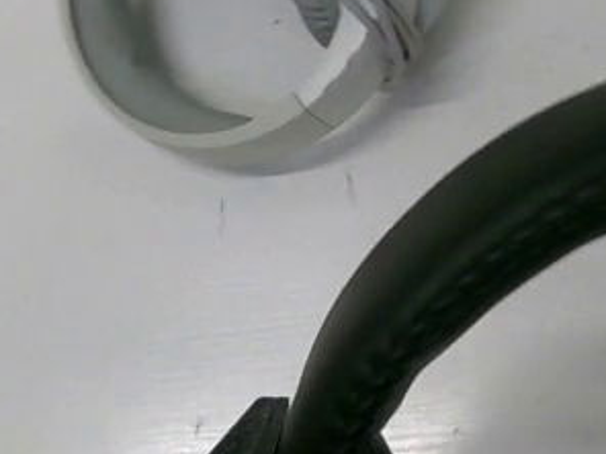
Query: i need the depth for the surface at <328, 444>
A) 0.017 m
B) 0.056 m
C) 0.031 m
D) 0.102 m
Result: D
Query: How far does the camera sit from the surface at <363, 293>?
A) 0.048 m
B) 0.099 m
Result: B
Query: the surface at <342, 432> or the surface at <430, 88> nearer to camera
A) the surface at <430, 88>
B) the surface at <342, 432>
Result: B
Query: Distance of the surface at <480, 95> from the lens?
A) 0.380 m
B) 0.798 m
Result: A
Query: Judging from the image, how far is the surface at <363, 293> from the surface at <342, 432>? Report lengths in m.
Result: 0.018 m
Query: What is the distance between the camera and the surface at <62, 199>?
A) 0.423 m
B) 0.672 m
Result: A
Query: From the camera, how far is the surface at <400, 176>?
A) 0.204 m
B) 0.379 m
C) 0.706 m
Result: B
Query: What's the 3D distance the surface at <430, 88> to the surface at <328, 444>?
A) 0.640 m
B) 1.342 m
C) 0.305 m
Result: C
